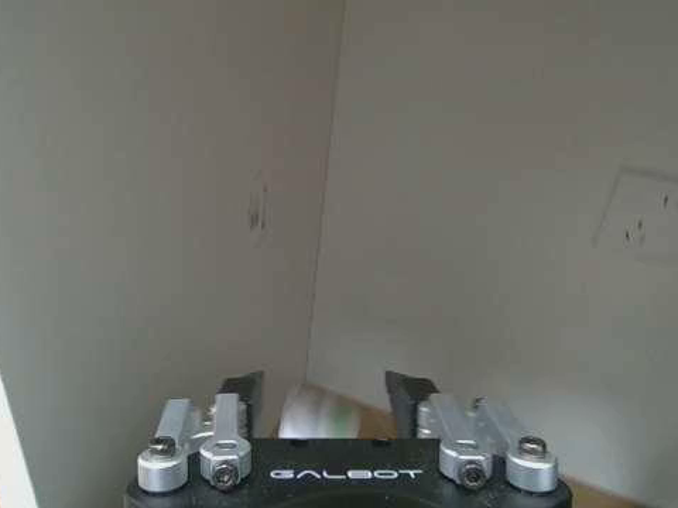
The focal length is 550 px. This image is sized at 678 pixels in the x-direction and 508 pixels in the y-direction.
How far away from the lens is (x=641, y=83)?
1.517ft

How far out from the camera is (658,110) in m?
0.467

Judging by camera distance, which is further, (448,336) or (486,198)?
(448,336)

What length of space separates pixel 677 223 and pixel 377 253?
27.9 cm

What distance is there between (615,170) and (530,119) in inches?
3.32

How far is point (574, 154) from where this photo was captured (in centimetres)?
50.1

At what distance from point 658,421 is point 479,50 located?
42.5cm

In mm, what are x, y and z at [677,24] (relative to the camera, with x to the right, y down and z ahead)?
(256, -175, 439)

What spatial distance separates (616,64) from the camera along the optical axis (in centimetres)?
46.1

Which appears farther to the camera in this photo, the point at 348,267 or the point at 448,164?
the point at 348,267

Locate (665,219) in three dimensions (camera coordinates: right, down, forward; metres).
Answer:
(0.283, -0.030, 0.499)

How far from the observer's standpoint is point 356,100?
54.7 cm

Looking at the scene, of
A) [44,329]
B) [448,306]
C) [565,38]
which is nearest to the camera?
[44,329]

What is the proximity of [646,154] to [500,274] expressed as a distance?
0.556ft

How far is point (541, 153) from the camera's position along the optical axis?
0.509 m

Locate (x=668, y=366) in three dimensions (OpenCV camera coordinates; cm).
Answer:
(32.4, 11.1, 56.3)

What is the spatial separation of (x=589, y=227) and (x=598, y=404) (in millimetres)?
209

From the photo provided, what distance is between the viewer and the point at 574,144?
0.498 m

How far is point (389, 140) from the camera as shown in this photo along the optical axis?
1.819ft

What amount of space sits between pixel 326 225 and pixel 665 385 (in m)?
0.383

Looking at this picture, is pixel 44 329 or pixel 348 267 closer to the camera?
pixel 44 329

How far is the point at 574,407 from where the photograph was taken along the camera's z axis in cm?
62.1

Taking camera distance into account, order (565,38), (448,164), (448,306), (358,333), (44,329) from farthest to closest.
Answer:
(358,333) → (448,306) → (448,164) → (565,38) → (44,329)
